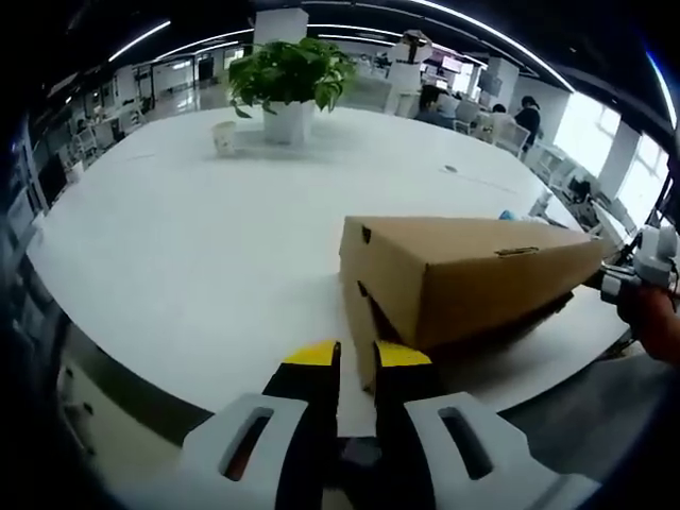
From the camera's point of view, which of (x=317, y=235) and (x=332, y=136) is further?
(x=332, y=136)

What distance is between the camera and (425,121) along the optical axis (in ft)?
8.690

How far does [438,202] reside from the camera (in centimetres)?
44.2

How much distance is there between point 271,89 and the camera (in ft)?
1.345

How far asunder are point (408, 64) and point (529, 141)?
2224 millimetres

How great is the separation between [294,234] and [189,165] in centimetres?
40.9

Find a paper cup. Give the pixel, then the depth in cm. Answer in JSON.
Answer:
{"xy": [224, 136], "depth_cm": 45.2}

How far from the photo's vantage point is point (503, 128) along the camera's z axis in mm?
2225

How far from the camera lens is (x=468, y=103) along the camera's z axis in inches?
100.20

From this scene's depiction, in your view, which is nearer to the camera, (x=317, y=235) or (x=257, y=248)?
(x=257, y=248)

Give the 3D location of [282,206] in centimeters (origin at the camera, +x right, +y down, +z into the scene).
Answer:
(-11.4, -6.7, 36.6)

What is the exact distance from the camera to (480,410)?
0.047 m

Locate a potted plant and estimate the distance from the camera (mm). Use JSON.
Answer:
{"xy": [287, 80], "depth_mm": 399}

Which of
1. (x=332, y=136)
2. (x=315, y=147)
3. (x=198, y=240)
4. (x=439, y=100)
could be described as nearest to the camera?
(x=198, y=240)

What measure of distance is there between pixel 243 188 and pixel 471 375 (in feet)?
1.556

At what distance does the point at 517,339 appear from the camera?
23.6cm

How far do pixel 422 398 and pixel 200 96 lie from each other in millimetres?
6063

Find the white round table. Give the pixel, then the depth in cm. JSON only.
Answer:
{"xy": [191, 244], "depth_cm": 28.3}

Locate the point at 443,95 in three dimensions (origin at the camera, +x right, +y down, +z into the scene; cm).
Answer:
(126.9, -203.6, 235.1)

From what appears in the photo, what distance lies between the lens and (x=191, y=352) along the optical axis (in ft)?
0.596

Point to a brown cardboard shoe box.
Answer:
[468, 271]
